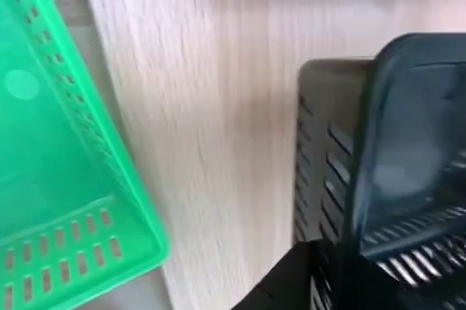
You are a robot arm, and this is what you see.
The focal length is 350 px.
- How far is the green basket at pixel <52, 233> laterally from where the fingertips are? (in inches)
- 4.9 in left
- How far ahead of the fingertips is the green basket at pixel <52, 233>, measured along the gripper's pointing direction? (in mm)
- Approximately 56 mm
